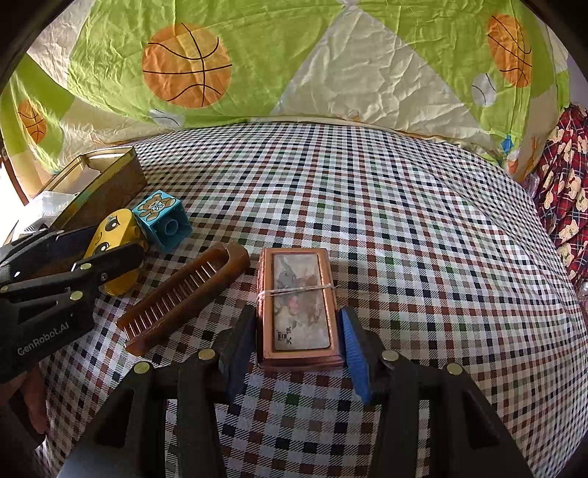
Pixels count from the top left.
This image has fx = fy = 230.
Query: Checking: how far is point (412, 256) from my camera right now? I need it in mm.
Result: Roughly 155 mm from the viewpoint.
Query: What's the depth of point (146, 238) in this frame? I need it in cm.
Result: 14.9 cm from the camera.
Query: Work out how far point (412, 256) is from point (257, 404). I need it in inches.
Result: ~5.6 in
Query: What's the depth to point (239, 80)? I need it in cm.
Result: Its depth is about 24.7 cm.
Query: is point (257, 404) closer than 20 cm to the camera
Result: Yep
